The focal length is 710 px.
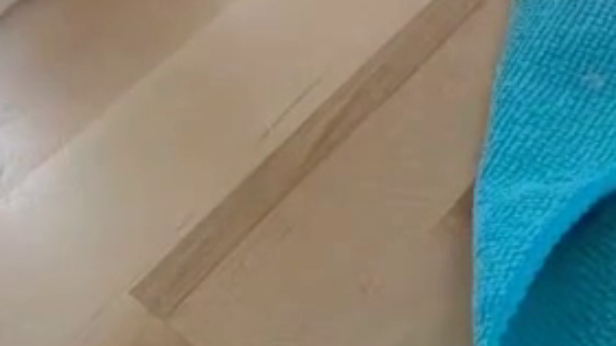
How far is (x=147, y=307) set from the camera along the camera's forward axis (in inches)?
6.33

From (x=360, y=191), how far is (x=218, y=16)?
71 millimetres

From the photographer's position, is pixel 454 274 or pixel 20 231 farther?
pixel 20 231

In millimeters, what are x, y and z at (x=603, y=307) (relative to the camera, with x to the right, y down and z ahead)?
(54, 25, 123)

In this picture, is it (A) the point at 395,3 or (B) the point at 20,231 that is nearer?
(B) the point at 20,231

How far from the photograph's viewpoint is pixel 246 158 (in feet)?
0.585

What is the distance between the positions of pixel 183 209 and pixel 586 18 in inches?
4.00

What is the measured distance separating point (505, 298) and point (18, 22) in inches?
6.38

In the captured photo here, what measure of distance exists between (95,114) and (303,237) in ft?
0.221

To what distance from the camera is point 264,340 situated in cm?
15.1

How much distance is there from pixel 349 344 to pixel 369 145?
0.167ft

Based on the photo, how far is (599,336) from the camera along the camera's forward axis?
4.73 inches

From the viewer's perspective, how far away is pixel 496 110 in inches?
6.02

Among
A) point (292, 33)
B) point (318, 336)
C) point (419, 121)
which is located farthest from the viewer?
point (292, 33)

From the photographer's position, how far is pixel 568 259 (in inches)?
5.13

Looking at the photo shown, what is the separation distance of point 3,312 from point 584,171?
0.129 meters

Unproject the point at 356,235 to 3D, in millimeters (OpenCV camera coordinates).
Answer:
(11, 14, 161)

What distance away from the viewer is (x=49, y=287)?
168mm

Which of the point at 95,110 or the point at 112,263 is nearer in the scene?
the point at 112,263

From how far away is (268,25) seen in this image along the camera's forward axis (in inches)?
7.95

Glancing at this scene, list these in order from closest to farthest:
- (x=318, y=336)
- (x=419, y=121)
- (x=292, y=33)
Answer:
1. (x=318, y=336)
2. (x=419, y=121)
3. (x=292, y=33)

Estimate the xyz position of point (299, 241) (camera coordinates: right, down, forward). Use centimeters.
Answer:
(-0.2, 1.6, 16.3)

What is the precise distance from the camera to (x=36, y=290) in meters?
0.168
